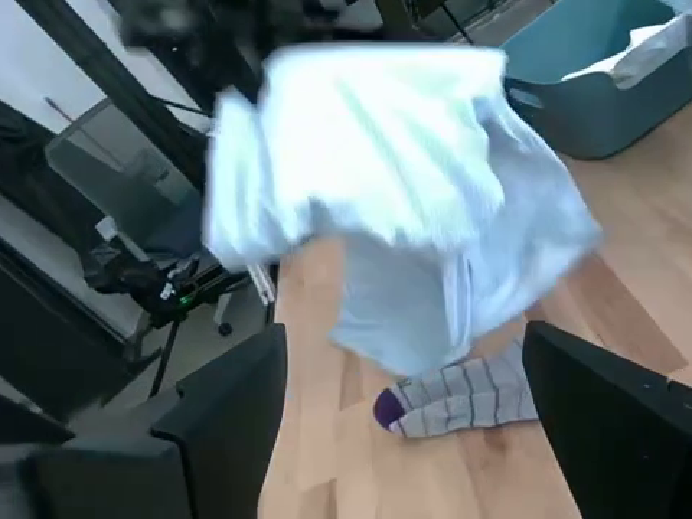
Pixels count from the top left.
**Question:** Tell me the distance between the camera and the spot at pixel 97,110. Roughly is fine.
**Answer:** Approximately 2.7 meters.

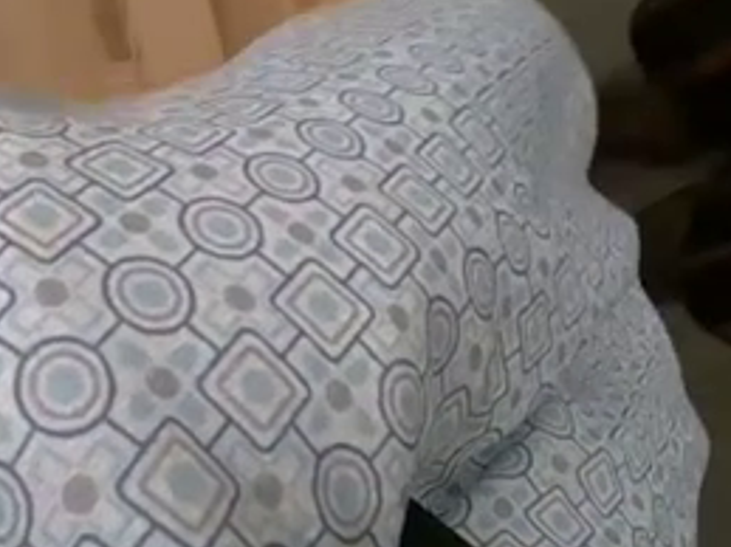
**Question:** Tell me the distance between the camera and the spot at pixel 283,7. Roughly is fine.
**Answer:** Approximately 0.5 meters.

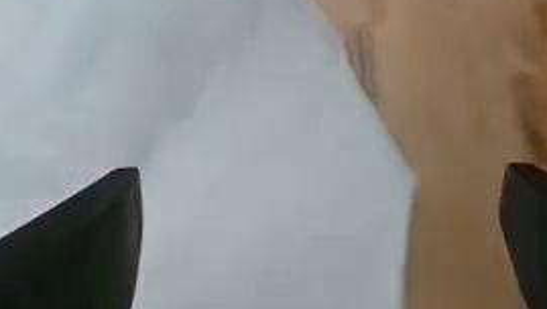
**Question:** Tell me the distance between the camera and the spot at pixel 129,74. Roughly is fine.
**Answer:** Approximately 0.2 meters.

